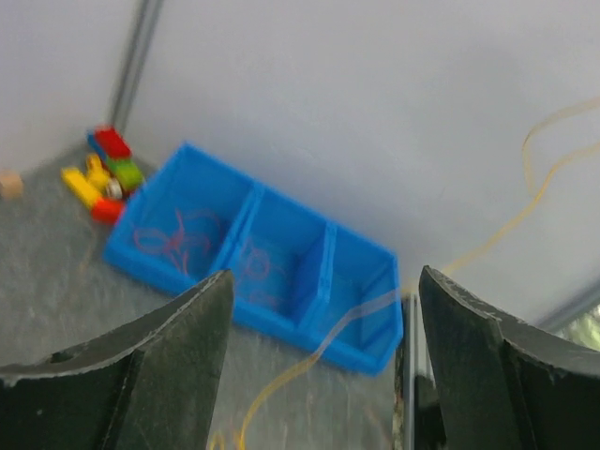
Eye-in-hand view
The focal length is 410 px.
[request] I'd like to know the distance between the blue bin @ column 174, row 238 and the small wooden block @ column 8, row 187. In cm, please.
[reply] 23.9 centimetres
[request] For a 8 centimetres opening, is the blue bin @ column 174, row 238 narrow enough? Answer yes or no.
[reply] no
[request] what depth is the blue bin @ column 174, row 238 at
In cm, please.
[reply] 68.3 centimetres
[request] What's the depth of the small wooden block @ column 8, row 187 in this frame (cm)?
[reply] 57.1 centimetres
